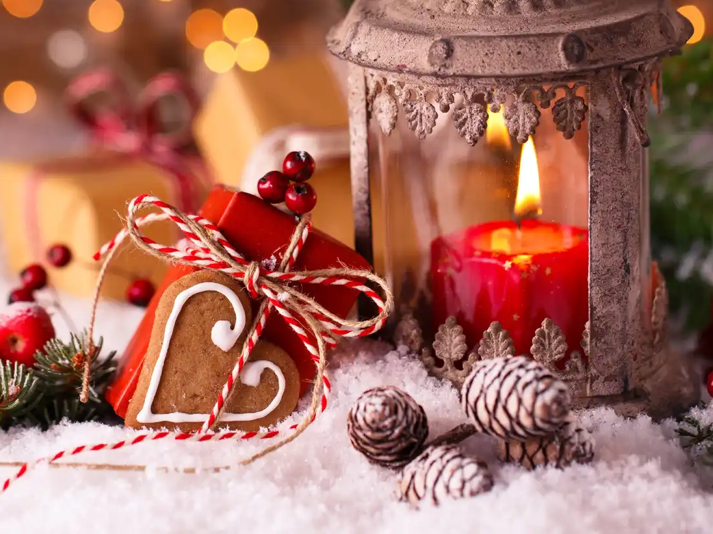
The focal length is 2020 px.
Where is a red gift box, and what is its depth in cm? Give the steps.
Position in the image: (253, 243)
Endpoints: (108, 388), (325, 234)
Apparent size = sqrt((325 - 108)**2 + (388 - 234)**2) = 266 px
Real size ~ 9.4 cm
Distance = focal length * real size / apparent size = 2020 * 9.4 / 266 = 71.4 cm
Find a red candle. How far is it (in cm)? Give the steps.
Position in the image: (515, 272)
Endpoints: (432, 305), (587, 240)
Apparent size = sqrt((587 - 432)**2 + (305 - 240)**2) = 168 px
Real size ~ 5.9 cm
Distance = focal length * real size / apparent size = 2020 * 5.9 / 168 = 70.9 cm
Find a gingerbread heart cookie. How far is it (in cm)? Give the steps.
Position in the image: (208, 361)
Endpoints: (161, 297), (260, 427)
Apparent size = sqrt((260 - 161)**2 + (427 - 297)**2) = 163 px
Real size ~ 5.7 cm
Distance = focal length * real size / apparent size = 2020 * 5.7 / 163 = 70.6 cm
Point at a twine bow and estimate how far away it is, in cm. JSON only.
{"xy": [259, 287], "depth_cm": 69.7}
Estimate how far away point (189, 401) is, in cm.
70.4
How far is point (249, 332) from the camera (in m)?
0.70
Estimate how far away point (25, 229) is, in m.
0.91
